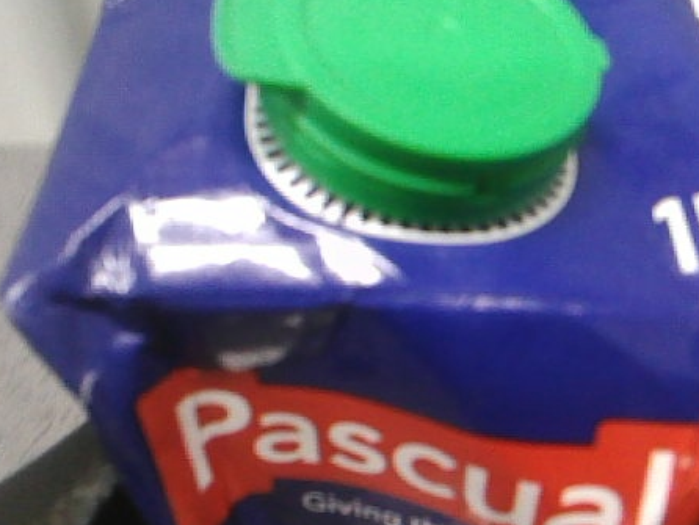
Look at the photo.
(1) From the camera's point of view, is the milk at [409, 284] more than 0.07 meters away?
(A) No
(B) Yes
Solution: A
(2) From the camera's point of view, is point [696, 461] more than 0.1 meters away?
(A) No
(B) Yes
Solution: A
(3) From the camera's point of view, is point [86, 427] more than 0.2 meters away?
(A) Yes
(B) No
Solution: B
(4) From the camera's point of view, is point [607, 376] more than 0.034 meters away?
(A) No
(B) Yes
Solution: B
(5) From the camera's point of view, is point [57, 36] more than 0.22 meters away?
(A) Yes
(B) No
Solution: A
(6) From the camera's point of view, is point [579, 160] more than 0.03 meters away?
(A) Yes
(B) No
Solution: A
